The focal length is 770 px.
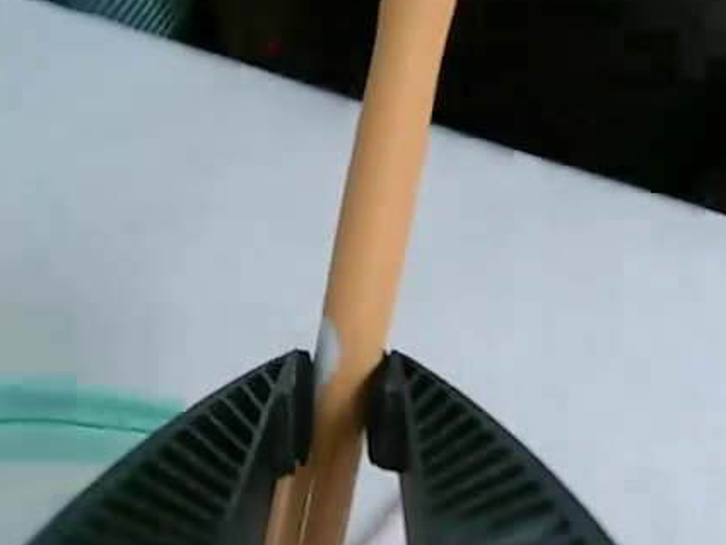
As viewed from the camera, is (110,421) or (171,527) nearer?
(171,527)

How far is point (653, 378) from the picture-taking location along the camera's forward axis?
1.324 feet

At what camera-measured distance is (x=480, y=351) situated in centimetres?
40.7

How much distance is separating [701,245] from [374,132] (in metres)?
0.359

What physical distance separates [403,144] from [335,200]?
309mm

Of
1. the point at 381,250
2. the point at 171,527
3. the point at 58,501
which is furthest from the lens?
the point at 58,501

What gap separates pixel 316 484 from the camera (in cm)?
14.0

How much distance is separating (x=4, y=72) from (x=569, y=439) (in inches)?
15.68

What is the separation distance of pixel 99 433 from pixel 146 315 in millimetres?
64

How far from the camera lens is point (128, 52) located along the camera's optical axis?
19.30 inches

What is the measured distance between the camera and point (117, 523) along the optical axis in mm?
90

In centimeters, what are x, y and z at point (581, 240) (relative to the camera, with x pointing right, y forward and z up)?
(12.5, 43.9, 1.9)

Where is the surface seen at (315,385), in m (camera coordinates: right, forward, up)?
(-0.009, 0.139, -0.020)

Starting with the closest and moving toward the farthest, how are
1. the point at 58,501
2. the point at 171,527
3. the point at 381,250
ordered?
the point at 171,527 < the point at 381,250 < the point at 58,501

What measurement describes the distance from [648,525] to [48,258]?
0.336m

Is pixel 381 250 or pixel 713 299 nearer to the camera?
pixel 381 250

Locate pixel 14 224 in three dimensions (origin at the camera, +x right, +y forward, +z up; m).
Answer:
(-0.194, 0.431, 0.027)

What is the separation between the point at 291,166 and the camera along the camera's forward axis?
454 mm

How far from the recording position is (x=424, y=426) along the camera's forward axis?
0.113 m

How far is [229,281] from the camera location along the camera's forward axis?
0.420 m

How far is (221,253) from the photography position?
42.7 centimetres

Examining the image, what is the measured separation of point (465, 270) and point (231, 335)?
5.22 inches

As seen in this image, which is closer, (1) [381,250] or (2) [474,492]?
(2) [474,492]
